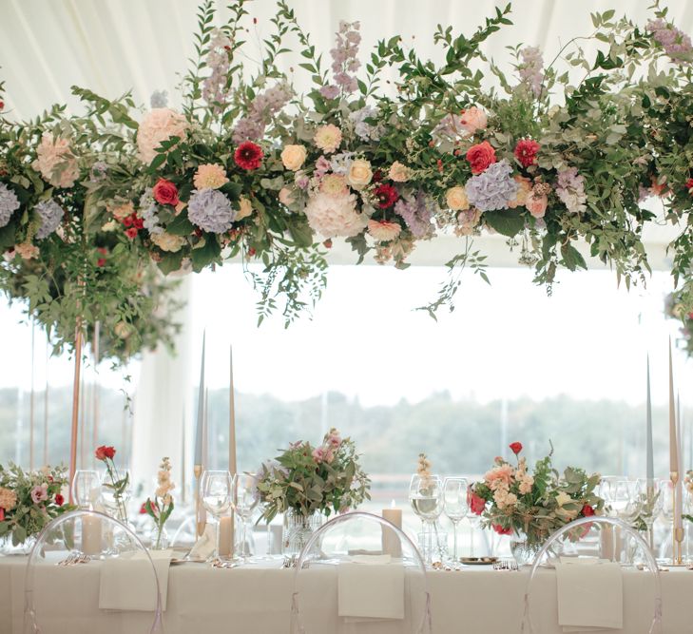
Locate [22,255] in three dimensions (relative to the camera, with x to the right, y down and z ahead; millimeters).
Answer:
(-1062, -202, 2967)

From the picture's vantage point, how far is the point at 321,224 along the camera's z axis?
103 inches

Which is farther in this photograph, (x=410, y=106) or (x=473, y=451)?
(x=473, y=451)

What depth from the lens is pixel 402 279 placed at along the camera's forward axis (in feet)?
30.5

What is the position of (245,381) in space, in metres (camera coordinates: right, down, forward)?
(-1.06, 0.68, 9.52)

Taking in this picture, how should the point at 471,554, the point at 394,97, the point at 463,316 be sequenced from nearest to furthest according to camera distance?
the point at 471,554, the point at 394,97, the point at 463,316

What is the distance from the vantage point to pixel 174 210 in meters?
2.65

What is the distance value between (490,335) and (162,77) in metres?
4.73

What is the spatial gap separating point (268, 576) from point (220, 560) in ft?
0.73

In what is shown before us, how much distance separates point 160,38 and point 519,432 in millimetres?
8006

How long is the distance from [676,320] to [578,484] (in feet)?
12.0

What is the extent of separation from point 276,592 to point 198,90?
150cm

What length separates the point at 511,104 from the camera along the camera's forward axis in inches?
99.7

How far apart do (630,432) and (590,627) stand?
7.52 m

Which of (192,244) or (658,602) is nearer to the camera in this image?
(658,602)

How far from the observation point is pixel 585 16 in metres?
4.85

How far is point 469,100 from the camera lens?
260cm

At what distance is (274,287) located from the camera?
3465 millimetres

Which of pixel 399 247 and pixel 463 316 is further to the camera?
pixel 463 316

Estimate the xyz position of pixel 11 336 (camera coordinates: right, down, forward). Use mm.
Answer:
(-2935, 175, 7945)

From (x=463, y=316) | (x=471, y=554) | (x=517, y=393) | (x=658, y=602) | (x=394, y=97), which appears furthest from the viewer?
(x=517, y=393)

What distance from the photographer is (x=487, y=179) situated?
8.07ft

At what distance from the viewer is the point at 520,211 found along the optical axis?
259cm
